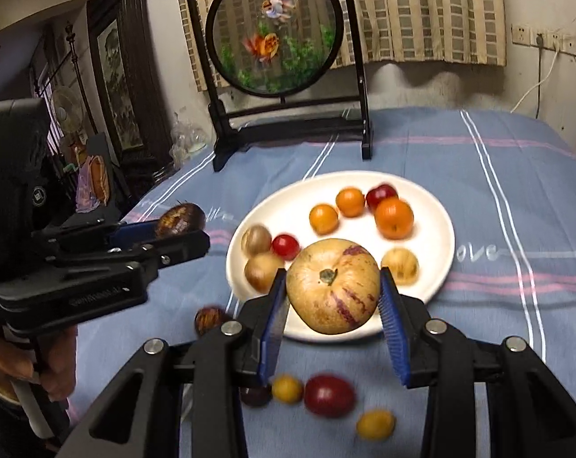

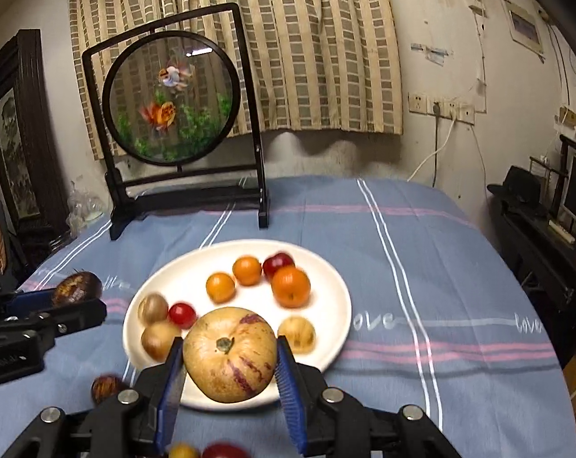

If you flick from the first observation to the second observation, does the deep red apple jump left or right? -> left
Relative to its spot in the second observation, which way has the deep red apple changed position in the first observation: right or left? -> right
